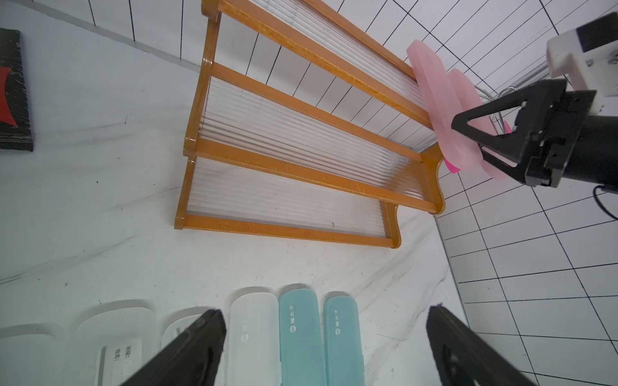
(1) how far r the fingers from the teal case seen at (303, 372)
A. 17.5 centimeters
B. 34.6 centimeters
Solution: B. 34.6 centimeters
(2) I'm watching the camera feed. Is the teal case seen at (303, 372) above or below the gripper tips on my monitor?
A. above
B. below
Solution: B. below
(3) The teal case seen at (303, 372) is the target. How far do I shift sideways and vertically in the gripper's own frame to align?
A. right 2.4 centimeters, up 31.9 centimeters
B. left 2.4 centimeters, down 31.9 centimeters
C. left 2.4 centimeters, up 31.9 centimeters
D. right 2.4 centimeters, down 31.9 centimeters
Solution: B. left 2.4 centimeters, down 31.9 centimeters
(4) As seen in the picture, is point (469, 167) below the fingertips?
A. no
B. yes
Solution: A. no
